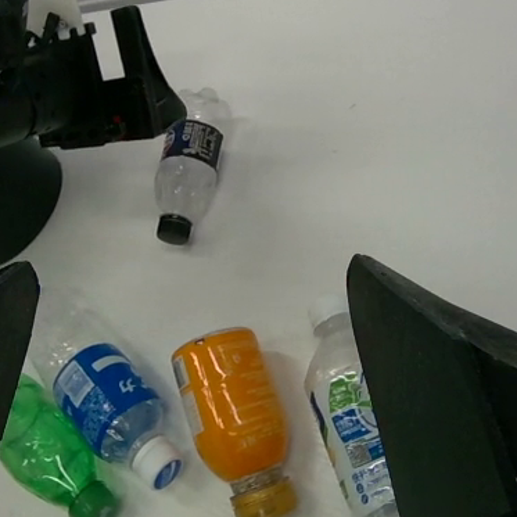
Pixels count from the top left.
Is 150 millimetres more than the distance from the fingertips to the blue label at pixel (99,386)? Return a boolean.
False
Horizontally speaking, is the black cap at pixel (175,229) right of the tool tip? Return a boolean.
False
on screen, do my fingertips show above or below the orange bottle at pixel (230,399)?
Above
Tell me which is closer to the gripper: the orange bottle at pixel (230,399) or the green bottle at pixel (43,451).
The orange bottle
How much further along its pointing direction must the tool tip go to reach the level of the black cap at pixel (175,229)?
Approximately 213 millimetres
